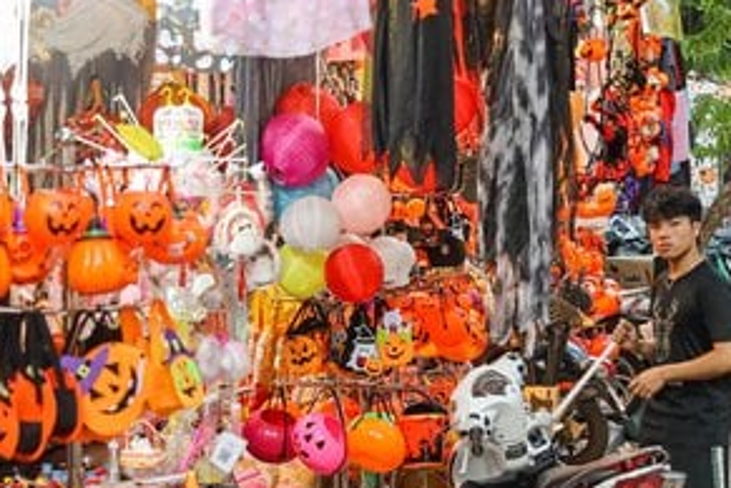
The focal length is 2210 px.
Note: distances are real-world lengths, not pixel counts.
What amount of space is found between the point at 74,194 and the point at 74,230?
167 millimetres

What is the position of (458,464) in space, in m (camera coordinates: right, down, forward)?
(0.37, 0.88, 8.81)

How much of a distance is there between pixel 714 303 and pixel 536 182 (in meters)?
1.11

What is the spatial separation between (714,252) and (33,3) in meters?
17.7

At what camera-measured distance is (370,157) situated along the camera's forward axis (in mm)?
9068

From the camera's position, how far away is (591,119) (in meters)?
15.5

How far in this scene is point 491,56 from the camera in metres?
9.72

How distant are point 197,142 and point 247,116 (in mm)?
368

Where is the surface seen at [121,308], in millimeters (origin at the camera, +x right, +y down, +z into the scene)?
(-732, 193, 6674)

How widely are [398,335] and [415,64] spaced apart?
1228 mm

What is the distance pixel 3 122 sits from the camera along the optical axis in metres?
7.93

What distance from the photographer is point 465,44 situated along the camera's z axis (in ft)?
32.0

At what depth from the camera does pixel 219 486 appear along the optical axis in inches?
309

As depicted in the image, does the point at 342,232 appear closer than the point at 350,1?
No

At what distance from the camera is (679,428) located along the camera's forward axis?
9.11m

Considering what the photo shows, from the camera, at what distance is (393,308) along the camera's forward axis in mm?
9854

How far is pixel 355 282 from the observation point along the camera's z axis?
29.3 feet

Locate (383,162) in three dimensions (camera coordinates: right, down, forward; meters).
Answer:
(0.07, -0.34, 9.32)

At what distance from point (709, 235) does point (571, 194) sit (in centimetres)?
1384

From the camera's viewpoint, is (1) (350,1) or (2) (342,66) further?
(2) (342,66)
